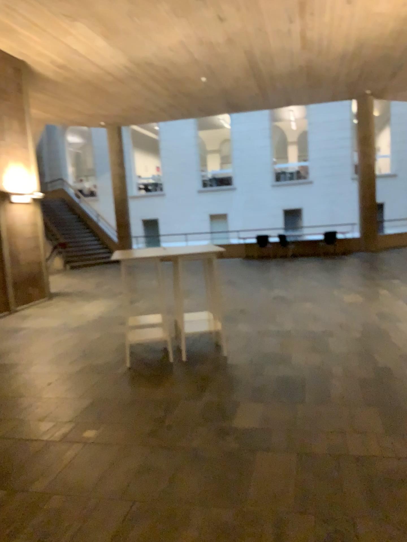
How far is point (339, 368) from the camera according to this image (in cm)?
432

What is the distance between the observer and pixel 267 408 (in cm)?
357

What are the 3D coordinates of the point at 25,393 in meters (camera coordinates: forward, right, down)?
(4.24, -1.66, 1.16)

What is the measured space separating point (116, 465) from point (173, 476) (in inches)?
16.3

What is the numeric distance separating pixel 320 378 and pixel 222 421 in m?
1.14

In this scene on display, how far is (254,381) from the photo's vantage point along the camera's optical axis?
4.16m

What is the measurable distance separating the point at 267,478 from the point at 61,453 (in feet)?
4.66

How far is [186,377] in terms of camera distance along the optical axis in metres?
4.37

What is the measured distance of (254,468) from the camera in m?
2.77

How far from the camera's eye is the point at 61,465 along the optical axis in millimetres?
2967

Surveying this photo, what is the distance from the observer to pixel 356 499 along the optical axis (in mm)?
2426

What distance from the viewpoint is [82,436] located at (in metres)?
3.34

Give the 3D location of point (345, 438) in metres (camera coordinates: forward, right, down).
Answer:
(3.05, 0.94, 1.13)

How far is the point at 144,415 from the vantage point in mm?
3617

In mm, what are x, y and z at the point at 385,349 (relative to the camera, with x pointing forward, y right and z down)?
(4734, 1880, 829)
